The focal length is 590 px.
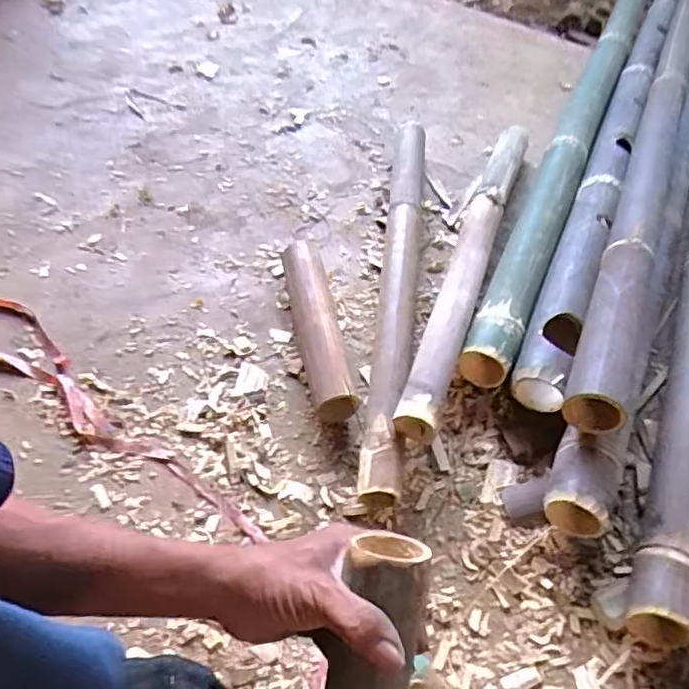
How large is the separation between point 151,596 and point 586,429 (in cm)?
43.1

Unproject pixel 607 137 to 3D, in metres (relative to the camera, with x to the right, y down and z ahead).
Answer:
(0.423, -0.332, 0.946)

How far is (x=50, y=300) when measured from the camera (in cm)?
73.0

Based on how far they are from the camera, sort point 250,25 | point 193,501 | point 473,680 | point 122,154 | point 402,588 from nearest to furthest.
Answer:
point 402,588
point 473,680
point 193,501
point 122,154
point 250,25

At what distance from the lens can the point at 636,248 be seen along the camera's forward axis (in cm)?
69.7

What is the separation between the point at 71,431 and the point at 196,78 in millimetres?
664

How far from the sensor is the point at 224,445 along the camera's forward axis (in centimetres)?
63.7

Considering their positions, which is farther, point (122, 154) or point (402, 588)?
point (122, 154)

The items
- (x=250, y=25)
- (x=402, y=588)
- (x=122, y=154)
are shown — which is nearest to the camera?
(x=402, y=588)

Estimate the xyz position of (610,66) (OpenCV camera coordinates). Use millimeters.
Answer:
(498, -520, 1105)

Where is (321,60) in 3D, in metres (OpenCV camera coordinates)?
(-0.042, -0.517, 1.085)

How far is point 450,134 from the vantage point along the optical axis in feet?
3.384

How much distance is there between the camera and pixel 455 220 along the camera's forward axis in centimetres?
87.1

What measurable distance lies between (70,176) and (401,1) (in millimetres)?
829

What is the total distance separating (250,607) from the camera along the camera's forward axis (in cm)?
37.7

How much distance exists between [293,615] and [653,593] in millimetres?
338

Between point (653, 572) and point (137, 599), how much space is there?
439 millimetres

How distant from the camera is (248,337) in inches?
28.49

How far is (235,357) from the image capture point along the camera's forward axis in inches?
27.82

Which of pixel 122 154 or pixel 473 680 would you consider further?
pixel 122 154

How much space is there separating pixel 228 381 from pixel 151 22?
804mm

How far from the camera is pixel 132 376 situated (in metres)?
0.678

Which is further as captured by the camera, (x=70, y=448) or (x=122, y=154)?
(x=122, y=154)
